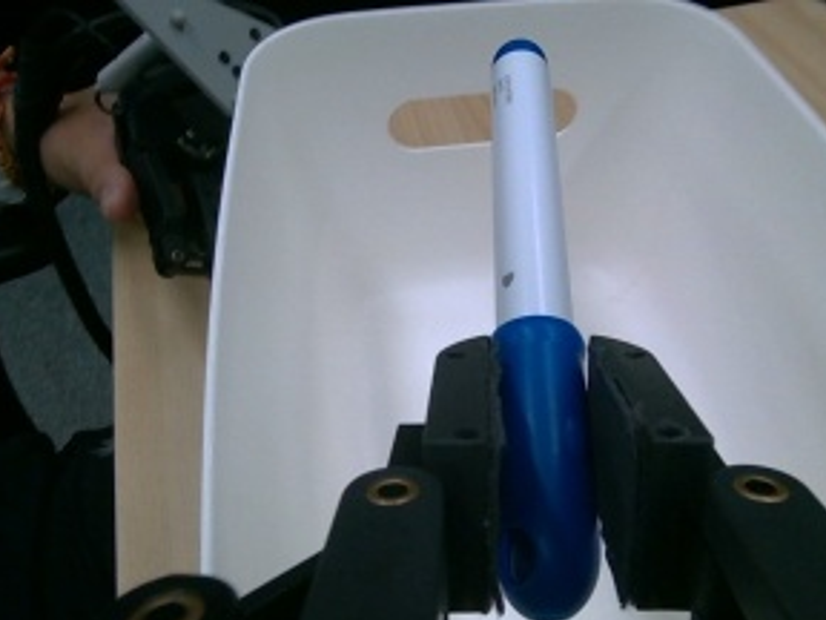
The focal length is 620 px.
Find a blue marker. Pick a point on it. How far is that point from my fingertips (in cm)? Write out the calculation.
Where the fingertips would meet: pixel (538, 392), depth ≈ 11.2 cm
Blue marker: pixel (546, 509), depth ≈ 8.9 cm
Forward = object depth - fingertip depth = 8.9 - 11.2 = -2.3 cm
Right of the fingertips ≈ -0.1 cm
Down from the fingertips ≈ 1.5 cm
Total distance = √(forward² + right² + down²) = √((-2.3)² + (-0.1)² + 1.5²) = 2.7 cm
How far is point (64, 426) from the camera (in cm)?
95.0
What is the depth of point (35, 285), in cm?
109.7
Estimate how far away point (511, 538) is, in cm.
9.3
